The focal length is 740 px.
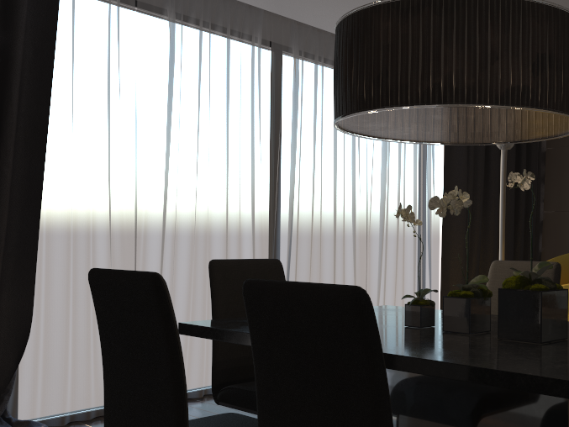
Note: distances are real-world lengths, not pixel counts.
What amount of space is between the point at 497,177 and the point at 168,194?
3484mm

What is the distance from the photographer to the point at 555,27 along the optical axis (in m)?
1.99

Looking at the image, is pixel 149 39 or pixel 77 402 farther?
pixel 149 39

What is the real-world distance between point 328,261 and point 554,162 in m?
3.28

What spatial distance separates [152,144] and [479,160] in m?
3.32

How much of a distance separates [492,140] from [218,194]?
277cm

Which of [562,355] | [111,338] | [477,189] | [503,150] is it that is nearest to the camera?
[562,355]

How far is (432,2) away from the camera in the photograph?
6.52 feet

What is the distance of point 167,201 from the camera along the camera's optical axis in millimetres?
4885

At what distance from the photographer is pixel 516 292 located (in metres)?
2.05

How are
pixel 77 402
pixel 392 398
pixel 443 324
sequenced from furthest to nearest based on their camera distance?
1. pixel 77 402
2. pixel 392 398
3. pixel 443 324

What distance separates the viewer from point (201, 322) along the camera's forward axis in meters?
2.62

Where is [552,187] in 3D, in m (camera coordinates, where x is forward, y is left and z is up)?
(7.70, -2.89, 0.29)

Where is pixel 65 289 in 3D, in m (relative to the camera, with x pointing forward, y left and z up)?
(4.34, 1.18, -0.42)

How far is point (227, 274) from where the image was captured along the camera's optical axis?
3107mm

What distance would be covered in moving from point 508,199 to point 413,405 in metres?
5.22

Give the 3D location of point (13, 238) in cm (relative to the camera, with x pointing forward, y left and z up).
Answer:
(408, 136, -13)

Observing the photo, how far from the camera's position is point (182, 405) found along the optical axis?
1874mm

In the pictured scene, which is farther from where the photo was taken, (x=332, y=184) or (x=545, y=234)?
(x=545, y=234)

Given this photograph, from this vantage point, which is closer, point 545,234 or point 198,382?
point 198,382

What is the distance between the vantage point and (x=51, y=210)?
437 centimetres

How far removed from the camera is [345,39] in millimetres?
2213

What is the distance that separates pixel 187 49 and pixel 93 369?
2.08m
